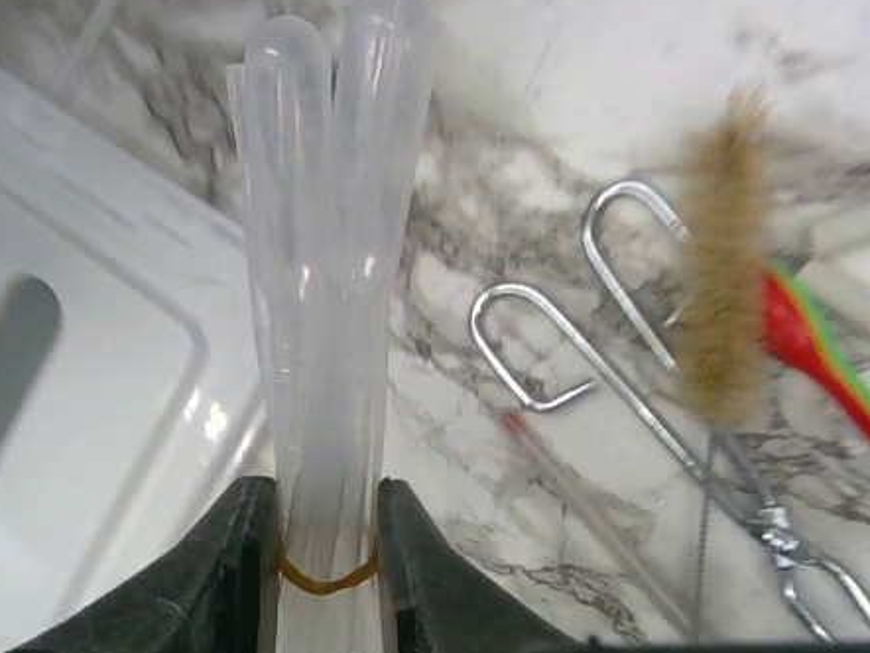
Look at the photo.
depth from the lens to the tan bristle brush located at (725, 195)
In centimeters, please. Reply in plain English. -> Roughly 24.6 centimetres.
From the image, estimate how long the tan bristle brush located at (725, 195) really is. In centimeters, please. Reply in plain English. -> Somewhere around 9.7 centimetres.
